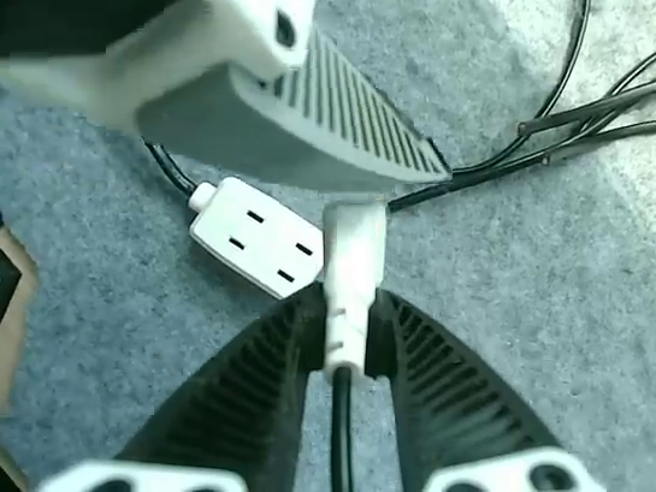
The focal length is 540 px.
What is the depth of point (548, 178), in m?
0.232
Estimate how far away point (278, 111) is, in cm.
8.0
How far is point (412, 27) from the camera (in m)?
0.229
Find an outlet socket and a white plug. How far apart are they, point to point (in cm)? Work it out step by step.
Outlet socket: at (254, 232), depth ≈ 20.1 cm
White plug: at (350, 265), depth ≈ 12.3 cm
Difference across the image ≈ 4.1 cm
Depth difference = 20.1 − 12.3 = 7.8 cm
Distance = √(difference across the image² + depth difference²) = √(4.1² + 7.8²) = 8.8 cm
